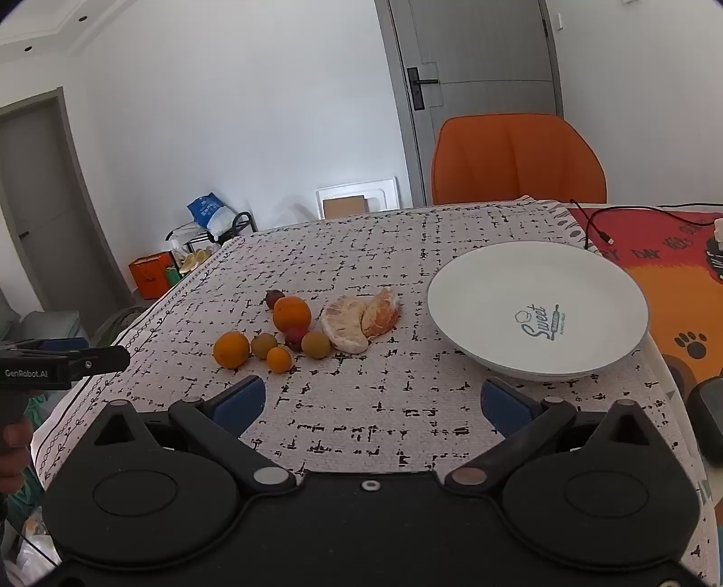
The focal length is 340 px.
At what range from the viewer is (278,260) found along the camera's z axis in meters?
0.532

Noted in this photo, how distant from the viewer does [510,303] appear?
1.033 ft

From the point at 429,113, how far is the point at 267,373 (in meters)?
1.634

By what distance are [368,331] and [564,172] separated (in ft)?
2.443

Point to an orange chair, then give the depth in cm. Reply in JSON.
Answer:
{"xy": [518, 158], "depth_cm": 77.5}

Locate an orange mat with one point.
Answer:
[678,289]

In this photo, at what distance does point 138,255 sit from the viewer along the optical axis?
2318 mm

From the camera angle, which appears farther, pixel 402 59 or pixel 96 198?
pixel 96 198

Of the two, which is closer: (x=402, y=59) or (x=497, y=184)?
(x=497, y=184)

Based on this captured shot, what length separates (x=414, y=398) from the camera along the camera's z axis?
9.79 inches

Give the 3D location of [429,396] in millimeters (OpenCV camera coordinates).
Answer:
(44, 75, 247)

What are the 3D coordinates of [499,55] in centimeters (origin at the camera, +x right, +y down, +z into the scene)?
(64.2, -121.9, 127.7)

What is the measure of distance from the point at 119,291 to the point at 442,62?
9.473 feet

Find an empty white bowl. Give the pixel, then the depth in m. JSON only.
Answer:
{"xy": [537, 307], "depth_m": 0.300}

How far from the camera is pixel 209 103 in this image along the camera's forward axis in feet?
5.362

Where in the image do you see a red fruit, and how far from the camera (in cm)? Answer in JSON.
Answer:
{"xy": [295, 337], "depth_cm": 31.8}

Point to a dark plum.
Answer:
[272, 299]

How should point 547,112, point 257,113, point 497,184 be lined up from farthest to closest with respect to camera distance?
point 257,113 → point 547,112 → point 497,184

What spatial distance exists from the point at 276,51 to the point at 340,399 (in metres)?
1.923

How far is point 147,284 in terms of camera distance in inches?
88.93

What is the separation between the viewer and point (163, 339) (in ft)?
1.289

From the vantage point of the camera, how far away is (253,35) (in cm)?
138.2
